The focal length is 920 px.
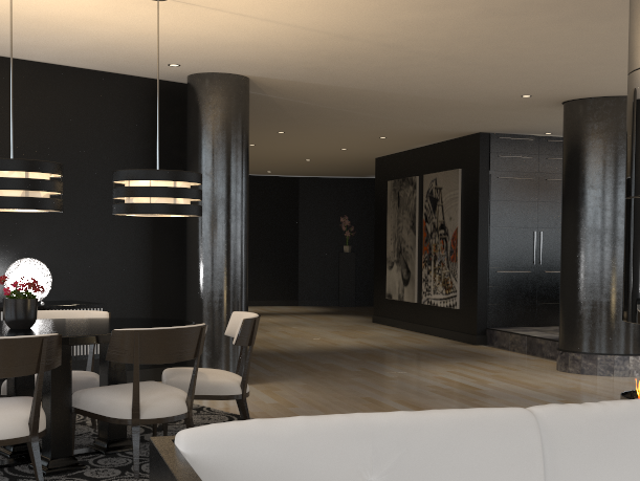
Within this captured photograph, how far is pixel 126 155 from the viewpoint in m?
8.25

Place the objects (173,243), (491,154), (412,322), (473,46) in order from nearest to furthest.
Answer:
1. (473,46)
2. (173,243)
3. (491,154)
4. (412,322)

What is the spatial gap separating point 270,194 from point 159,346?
14.7 meters

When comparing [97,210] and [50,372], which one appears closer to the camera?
[50,372]

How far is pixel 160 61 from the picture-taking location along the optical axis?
7659 mm

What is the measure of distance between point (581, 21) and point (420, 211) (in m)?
7.55

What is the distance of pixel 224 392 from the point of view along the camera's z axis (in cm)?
563

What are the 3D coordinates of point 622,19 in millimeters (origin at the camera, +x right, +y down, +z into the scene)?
(1969, -1435, 6030)

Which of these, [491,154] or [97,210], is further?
[491,154]

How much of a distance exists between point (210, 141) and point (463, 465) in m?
6.08

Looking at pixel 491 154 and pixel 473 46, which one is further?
pixel 491 154

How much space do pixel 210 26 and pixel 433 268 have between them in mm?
7259

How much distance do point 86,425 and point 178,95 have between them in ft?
11.5

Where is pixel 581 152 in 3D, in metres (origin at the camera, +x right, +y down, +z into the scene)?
(2.60, -0.87, 9.14)

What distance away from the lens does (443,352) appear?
10945 millimetres

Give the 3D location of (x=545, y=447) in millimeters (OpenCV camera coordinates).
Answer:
(604, 556, 2439)

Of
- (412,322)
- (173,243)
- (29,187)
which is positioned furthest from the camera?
(412,322)

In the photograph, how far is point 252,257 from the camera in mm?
19353

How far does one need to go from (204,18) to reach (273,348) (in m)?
5.78

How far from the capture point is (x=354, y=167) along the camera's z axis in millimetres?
17201

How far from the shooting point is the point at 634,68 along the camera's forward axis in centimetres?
435

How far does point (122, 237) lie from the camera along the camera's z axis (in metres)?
8.22

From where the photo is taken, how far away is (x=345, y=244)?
19.7 metres
